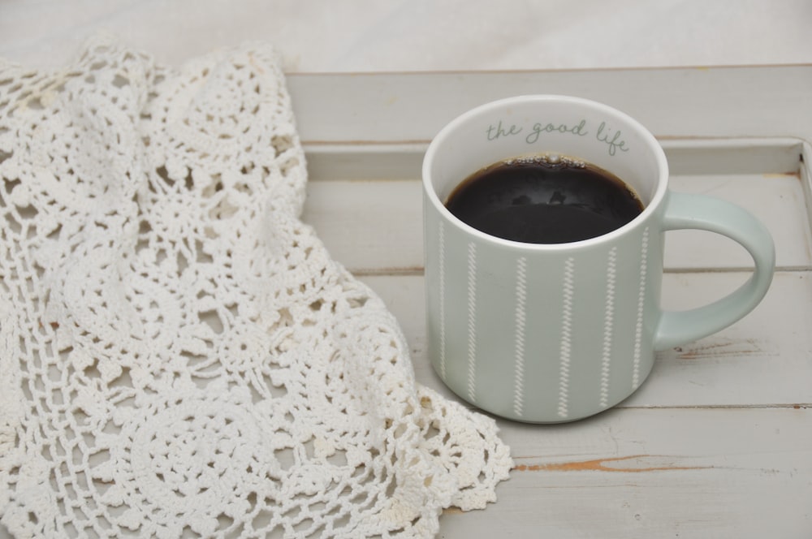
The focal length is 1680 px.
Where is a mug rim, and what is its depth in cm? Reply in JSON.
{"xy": [560, 99], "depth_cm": 65.1}
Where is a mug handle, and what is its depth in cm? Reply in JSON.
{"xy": [736, 299], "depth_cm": 63.4}
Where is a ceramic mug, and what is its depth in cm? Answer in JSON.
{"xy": [568, 287], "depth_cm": 59.7}
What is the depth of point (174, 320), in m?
0.685
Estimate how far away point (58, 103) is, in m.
0.761
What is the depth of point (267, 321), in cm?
68.0
